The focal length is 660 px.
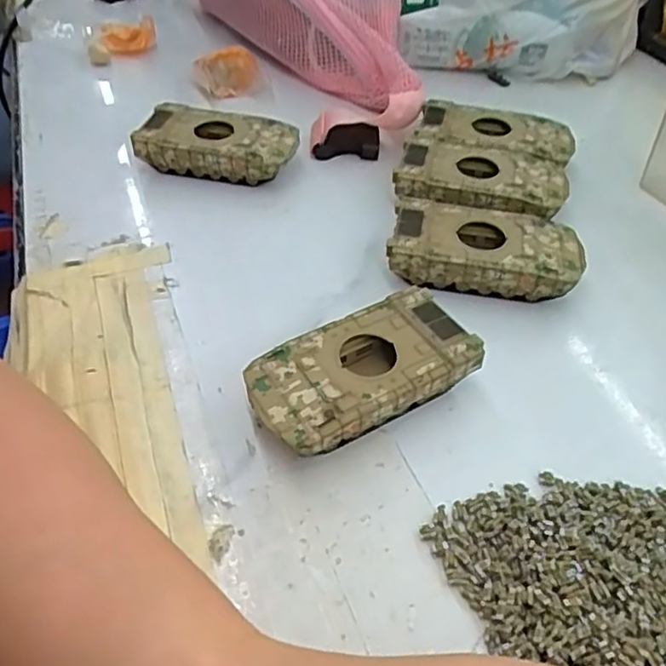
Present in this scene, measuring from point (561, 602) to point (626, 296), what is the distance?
0.18m

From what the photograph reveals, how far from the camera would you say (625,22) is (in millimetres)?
517

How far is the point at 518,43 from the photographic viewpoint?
1.632ft

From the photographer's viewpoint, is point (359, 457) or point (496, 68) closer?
point (359, 457)

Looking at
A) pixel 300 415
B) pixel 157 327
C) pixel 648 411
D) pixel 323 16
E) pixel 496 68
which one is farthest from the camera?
pixel 496 68

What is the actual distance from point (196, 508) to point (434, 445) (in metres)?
0.10

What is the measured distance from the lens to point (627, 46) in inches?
20.64

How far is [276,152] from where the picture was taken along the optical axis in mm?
402

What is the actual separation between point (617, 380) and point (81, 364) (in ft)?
0.81

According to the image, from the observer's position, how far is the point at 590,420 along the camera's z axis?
29.1cm

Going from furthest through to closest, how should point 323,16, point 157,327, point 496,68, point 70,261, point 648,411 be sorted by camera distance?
1. point 496,68
2. point 323,16
3. point 70,261
4. point 157,327
5. point 648,411

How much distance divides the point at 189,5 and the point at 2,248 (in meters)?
0.93

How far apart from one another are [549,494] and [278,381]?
0.382ft

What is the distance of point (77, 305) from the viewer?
33.4 centimetres

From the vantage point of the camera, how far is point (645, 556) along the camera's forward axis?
241 mm

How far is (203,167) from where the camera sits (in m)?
0.40

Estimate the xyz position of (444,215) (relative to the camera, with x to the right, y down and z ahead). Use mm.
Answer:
(60, -64, 356)

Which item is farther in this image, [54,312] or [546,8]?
[546,8]

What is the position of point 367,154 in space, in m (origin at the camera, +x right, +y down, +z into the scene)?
(0.022, -0.116, 0.430)

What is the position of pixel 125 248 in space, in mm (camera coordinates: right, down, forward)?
(-115, -47, 366)

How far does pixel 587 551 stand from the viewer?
0.24 m

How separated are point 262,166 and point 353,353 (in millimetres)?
155
